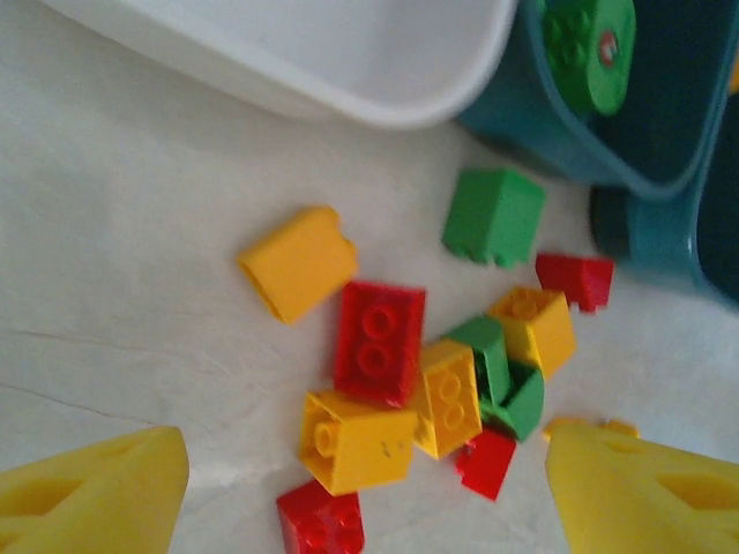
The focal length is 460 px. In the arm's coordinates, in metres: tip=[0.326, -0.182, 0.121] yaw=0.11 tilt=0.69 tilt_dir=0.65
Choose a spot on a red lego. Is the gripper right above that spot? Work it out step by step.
Red lego: pixel (381, 326)
Going straight down, the gripper lands at: (213, 344)
Offset right in the image ≈ 0.063 m
Offset up in the image ≈ 0.004 m
Image right, in the arm's axes = (cos(yaw), sin(yaw)) = (cos(0.11), sin(0.11)) = (0.994, 0.110)
Image up, in the arm's axes = (-sin(yaw), cos(yaw)) = (-0.110, 0.994)
Move = offset right × image right + offset up × image up = 0.063 × (0.994, 0.110) + 0.004 × (-0.110, 0.994) = (0.062, 0.011) m
Goal = tip + move = (0.326, -0.182) + (0.062, 0.011) = (0.388, -0.171) m
Distance to move = √(0.062² + 0.011²) = 0.063 m
Lined up (within 0.02 m)? 0.063 ≥ 0.02, so no
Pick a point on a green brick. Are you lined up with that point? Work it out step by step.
Green brick: pixel (497, 208)
Going straight down, the gripper lands at: (213, 344)
Offset right in the image ≈ 0.119 m
Offset up in the image ≈ 0.053 m
Image right, in the arm's axes = (cos(yaw), sin(yaw)) = (cos(0.11), sin(0.11)) = (0.994, 0.110)
Image up, in the arm's axes = (-sin(yaw), cos(yaw)) = (-0.110, 0.994)
Move = offset right × image right + offset up × image up = 0.119 × (0.994, 0.110) + 0.053 × (-0.110, 0.994) = (0.112, 0.066) m
Goal = tip + move = (0.326, -0.182) + (0.112, 0.066) = (0.438, -0.116) m
Distance to move = √(0.112² + 0.066²) = 0.130 m
Lined up (within 0.02 m)? 0.130 ≥ 0.02, so no
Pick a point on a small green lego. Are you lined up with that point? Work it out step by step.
Small green lego: pixel (520, 412)
Going straight down, the gripper lands at: (213, 344)
Offset right in the image ≈ 0.146 m
Offset up in the image ≈ -0.052 m
Image right, in the arm's axes = (cos(yaw), sin(yaw)) = (cos(0.11), sin(0.11)) = (0.994, 0.110)
Image up, in the arm's axes = (-sin(yaw), cos(yaw)) = (-0.110, 0.994)
Move = offset right × image right + offset up × image up = 0.146 × (0.994, 0.110) + (-0.052) × (-0.110, 0.994) = (0.151, -0.036) m
Goal = tip + move = (0.326, -0.182) + (0.151, -0.036) = (0.477, -0.218) m
Distance to move = √(0.151² + (-0.036)²) = 0.155 m
Lined up (within 0.02 m)? 0.155 ≥ 0.02, so no
